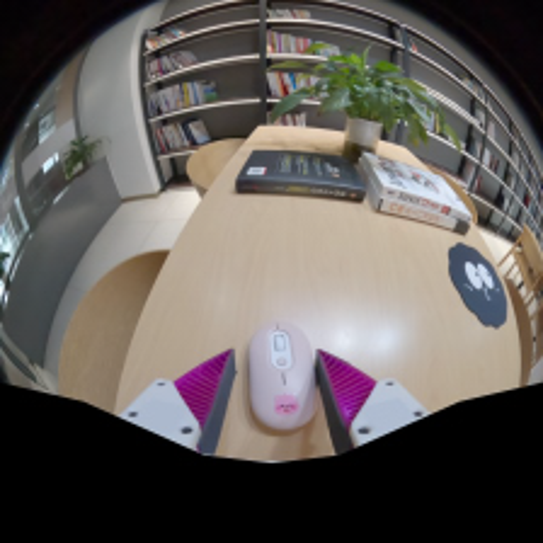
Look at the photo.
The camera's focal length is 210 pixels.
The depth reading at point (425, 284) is 254 mm.
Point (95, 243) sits 1575 mm from the camera.
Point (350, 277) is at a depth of 265 mm.
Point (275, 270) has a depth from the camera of 274 mm.
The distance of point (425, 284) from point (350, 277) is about 127 mm.
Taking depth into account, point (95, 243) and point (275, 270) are 2243 mm apart.
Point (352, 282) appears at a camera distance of 260 mm.
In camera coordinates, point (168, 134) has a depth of 1587 mm.
